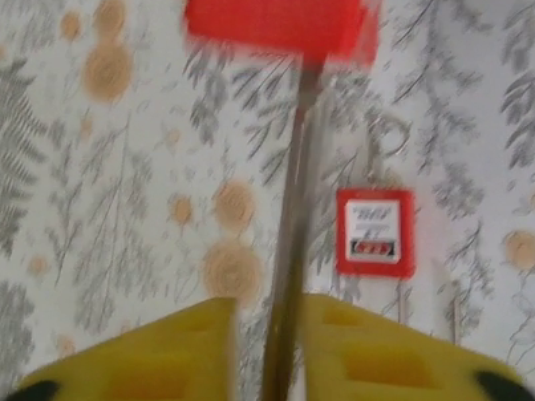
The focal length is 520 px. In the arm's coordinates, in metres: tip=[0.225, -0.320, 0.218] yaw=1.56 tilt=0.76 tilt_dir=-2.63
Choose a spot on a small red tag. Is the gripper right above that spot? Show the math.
Small red tag: at (375, 231)
Spot straight below the gripper: (428, 260)
Error right in the image ≈ -0.021 m
Error up in the image ≈ 0.016 m
Image right, in the arm's axes = (cos(yaw), sin(yaw)) = (cos(1.56), sin(1.56)) = (0.011, 1.000)
Image up, in the arm's axes = (-sin(yaw), cos(yaw)) = (-1.000, 0.011)
Move = error right × image right + error up × image up = -0.021 × (0.011, 1.000) + 0.016 × (-1.000, 0.011) = (-0.016, -0.021) m
New position = tip + move = (0.225, -0.320) + (-0.016, -0.021) = (0.209, -0.341) m
Length of the move = √((-0.016)² + (-0.021)²) = 0.026 m
Lined up (within 0.02 m)? 0.026 ≥ 0.02, so no
